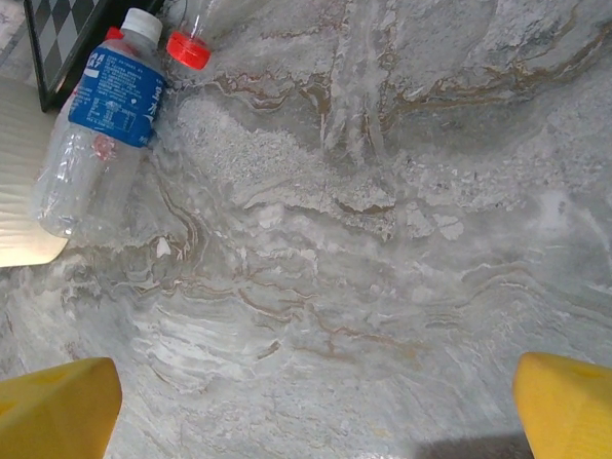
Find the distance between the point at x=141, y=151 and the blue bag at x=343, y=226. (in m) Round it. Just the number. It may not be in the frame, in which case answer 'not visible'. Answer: not visible
